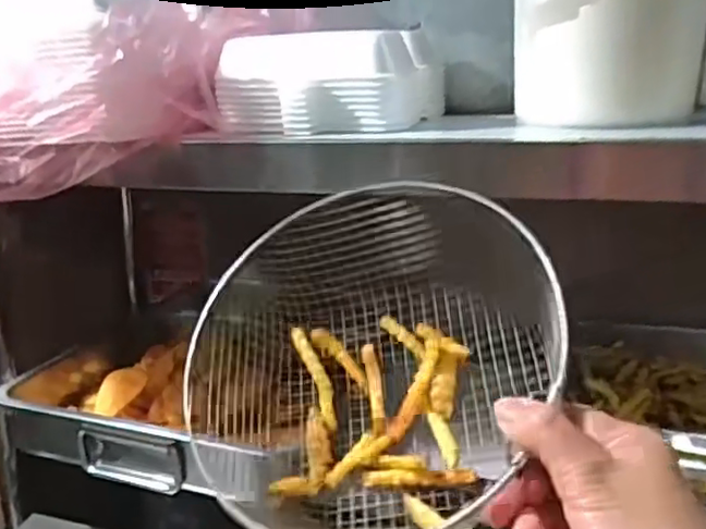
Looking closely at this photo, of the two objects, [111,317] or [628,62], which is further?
[111,317]

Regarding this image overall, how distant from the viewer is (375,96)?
0.56 m

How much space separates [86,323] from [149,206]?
6.68 inches

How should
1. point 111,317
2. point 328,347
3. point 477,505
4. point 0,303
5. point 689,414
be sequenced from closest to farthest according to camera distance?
1. point 477,505
2. point 328,347
3. point 689,414
4. point 0,303
5. point 111,317

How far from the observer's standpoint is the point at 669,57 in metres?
0.52

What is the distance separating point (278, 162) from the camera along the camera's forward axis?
2.147 feet

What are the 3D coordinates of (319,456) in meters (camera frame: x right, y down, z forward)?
(-0.021, 0.121, 0.430)

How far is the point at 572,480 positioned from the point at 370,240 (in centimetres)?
21.8

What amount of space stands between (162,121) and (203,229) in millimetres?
355

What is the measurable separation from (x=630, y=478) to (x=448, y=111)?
0.58 meters

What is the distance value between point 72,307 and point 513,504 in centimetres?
66.3

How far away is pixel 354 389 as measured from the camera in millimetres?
459

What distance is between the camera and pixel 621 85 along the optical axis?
1.779 feet

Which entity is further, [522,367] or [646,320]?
[646,320]

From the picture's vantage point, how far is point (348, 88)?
0.55 m

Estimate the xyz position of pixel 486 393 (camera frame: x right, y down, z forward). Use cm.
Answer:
(8.2, 7.9, 42.3)

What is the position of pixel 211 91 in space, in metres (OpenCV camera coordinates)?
(-0.120, -0.147, 0.577)

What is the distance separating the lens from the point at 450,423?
42.0 cm

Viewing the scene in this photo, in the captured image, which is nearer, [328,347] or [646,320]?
[328,347]

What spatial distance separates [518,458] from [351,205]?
19.6 centimetres

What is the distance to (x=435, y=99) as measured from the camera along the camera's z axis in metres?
0.71

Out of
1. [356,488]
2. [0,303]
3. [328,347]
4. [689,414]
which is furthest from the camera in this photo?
[0,303]

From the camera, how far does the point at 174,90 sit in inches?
21.46
